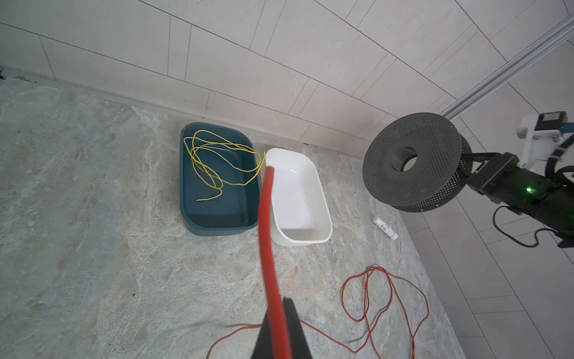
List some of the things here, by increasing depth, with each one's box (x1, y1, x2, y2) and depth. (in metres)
1. yellow cable: [184, 130, 266, 201]; 0.435 m
2. dark blue plastic bin: [180, 122, 260, 236]; 0.459 m
3. white plastic bin: [265, 148, 332, 246]; 0.550 m
4. white tube: [372, 217, 399, 240]; 0.677 m

